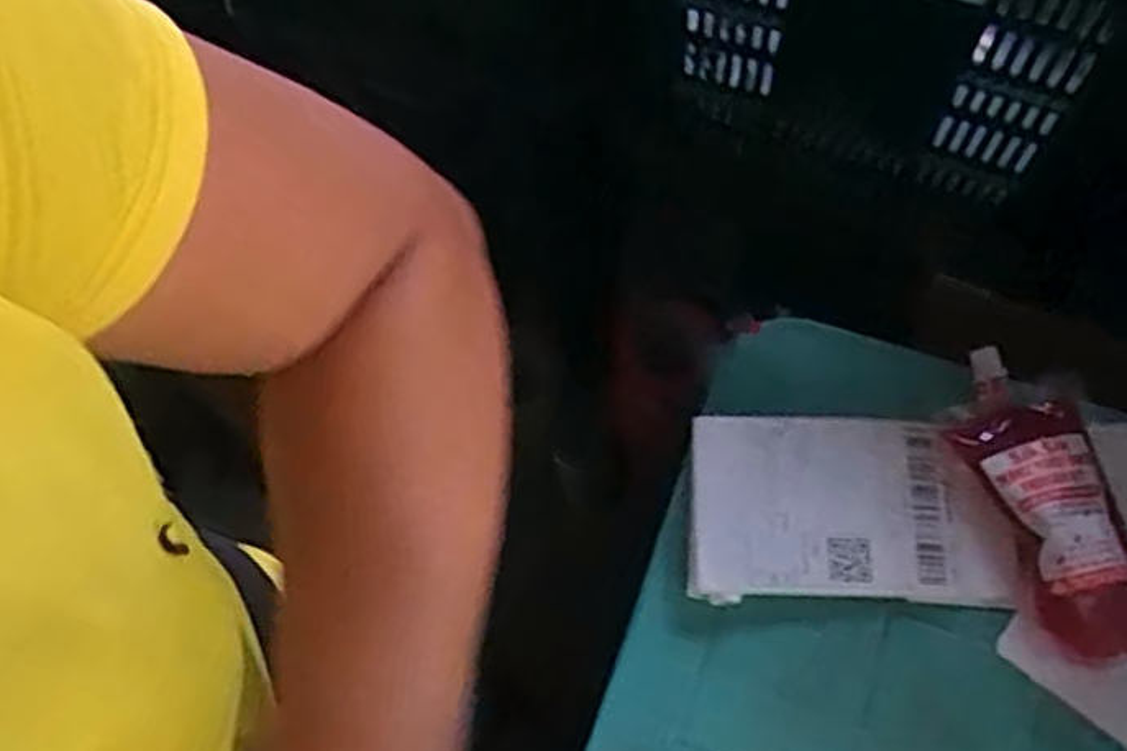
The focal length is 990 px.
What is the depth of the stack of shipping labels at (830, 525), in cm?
55.3
